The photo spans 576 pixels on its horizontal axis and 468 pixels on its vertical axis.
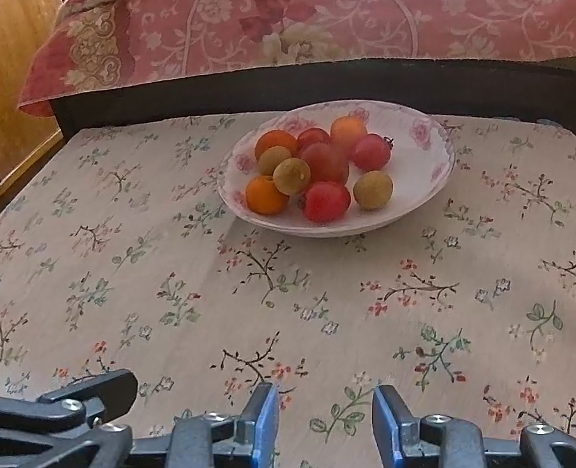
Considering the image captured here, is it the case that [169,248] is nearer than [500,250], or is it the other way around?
[500,250]

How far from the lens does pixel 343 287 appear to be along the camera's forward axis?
0.973 feet

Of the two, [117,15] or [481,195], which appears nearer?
[481,195]

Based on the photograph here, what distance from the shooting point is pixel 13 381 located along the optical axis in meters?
0.286

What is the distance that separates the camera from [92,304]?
33.1cm

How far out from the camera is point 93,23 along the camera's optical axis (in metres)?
0.504

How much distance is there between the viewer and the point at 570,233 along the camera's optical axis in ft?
0.947

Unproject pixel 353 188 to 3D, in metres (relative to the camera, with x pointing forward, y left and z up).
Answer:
(0.361, -0.050, 0.035)

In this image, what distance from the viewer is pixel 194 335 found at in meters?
0.292

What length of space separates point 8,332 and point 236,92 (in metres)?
0.331

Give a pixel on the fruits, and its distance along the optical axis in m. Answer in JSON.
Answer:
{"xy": [316, 170], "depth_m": 0.340}

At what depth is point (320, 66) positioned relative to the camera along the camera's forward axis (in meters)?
0.454

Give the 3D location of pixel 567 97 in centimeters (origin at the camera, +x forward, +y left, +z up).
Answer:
(38.8, -26.6, 14.0)

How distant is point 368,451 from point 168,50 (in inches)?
18.09

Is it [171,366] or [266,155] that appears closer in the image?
[171,366]

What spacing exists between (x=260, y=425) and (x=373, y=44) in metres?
0.404

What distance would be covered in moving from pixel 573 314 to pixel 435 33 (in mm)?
288

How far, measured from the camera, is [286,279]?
314 millimetres
